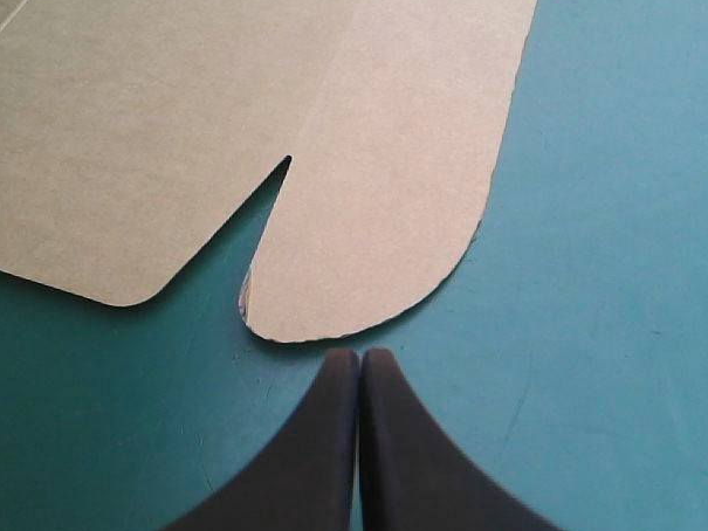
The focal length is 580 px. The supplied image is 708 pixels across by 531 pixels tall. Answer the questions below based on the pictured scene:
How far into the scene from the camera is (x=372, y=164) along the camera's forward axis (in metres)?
0.29

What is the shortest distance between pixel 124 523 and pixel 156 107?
0.660 feet

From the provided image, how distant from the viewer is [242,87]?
31.5cm

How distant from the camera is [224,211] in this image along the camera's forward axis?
0.920 feet

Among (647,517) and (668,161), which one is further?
(668,161)

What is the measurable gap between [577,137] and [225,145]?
0.18 m

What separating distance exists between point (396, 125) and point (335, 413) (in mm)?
237

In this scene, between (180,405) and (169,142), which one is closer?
(180,405)

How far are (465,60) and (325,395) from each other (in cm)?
27.9

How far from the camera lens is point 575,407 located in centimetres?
24.2

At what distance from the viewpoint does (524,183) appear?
292 millimetres

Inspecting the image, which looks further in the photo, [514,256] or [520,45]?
[520,45]

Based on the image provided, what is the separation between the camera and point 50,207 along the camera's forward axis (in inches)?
10.99

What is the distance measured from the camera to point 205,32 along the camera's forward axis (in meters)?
0.33

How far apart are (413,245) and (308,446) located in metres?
0.20

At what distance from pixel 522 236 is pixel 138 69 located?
226mm

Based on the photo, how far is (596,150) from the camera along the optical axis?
302 millimetres

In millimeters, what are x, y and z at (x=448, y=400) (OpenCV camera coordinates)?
(39, 56, 243)

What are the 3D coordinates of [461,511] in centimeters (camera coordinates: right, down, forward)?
(1.2, 2.8, 6.7)

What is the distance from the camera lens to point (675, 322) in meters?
0.26

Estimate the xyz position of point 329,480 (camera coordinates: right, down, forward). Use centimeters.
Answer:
(-0.3, 2.7, 7.4)
